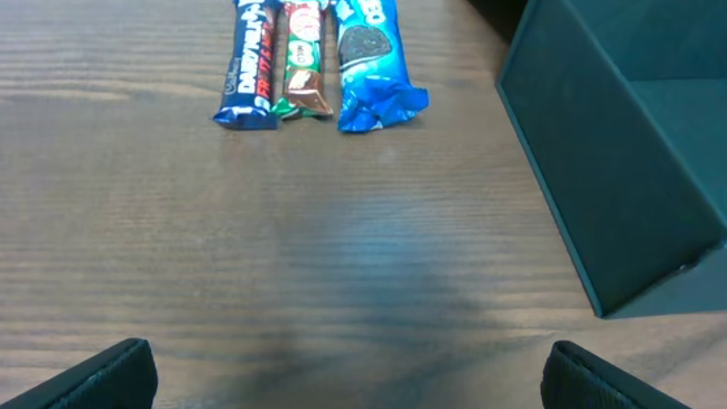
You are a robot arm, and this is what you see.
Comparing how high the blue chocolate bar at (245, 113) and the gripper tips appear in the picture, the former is higher.
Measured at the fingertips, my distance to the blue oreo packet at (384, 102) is 191 mm.
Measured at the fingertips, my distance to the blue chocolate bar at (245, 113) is 201 mm.
